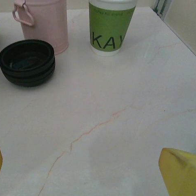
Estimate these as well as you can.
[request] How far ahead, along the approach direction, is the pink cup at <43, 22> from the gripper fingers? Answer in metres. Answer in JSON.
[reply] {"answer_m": 0.231}
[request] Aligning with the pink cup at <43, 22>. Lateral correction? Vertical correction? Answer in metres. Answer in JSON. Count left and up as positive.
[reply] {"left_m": 0.063, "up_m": 0.065}
